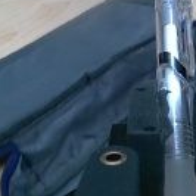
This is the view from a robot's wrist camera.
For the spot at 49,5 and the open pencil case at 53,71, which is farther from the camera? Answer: the spot at 49,5
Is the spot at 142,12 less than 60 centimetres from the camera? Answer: yes
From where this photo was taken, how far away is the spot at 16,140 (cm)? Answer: 19.7 centimetres
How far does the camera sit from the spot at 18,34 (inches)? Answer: 12.4 inches
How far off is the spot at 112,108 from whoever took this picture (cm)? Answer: 23.1 centimetres
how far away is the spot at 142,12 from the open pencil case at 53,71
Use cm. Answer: 9.3 centimetres
